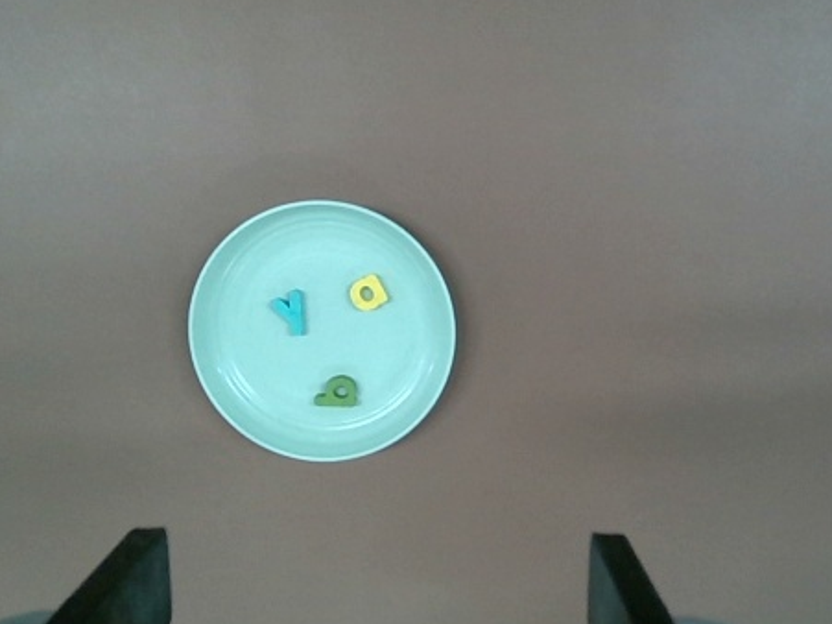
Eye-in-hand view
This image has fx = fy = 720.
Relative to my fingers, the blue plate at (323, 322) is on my left.
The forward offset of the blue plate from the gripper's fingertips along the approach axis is 0.389 m.
